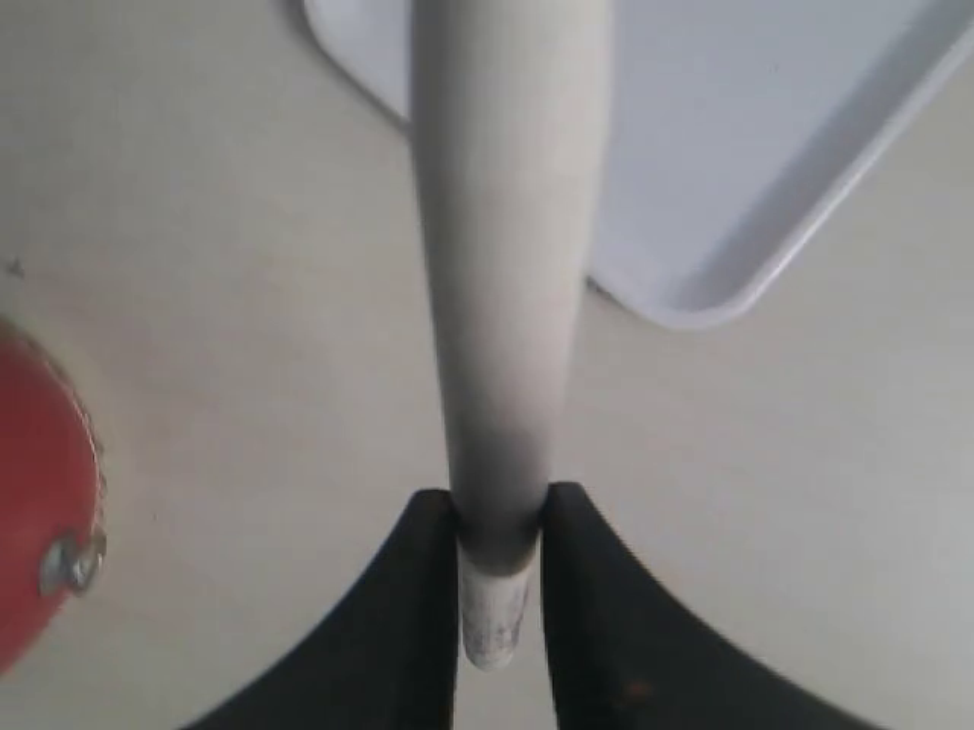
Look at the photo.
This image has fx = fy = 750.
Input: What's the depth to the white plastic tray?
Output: 10.4 inches
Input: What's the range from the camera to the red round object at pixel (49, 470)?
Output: 10.2 inches
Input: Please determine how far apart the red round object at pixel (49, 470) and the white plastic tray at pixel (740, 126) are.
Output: 10.5 inches
